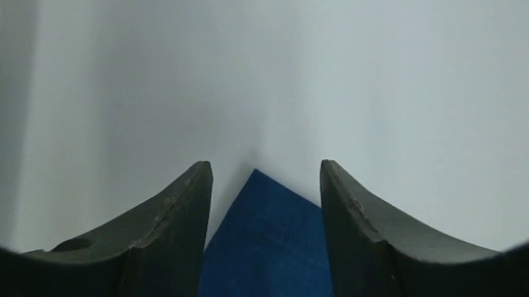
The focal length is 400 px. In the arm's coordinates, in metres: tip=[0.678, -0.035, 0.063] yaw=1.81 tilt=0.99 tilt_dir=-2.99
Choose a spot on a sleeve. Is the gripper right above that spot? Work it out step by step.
Sleeve: pixel (268, 285)
Where the gripper would land: (250, 168)
Error right in the picture: about 0.008 m
Error up in the picture: about -0.053 m
Picture right, in the arm's axes = (cos(yaw), sin(yaw)) = (cos(1.81), sin(1.81)) = (-0.237, 0.972)
Picture up, in the arm's axes = (-sin(yaw), cos(yaw)) = (-0.972, -0.237)
Move = error right * picture right + error up * picture up = 0.008 * (-0.237, 0.972) + (-0.053) * (-0.972, -0.237) = (0.050, 0.020) m
Target = tip + move = (0.678, -0.035) + (0.050, 0.020) = (0.728, -0.015) m
Length of the move = sqrt(0.050^2 + 0.020^2) = 0.054 m
Lined up (within 0.02 m)? 0.054 >= 0.02, so no
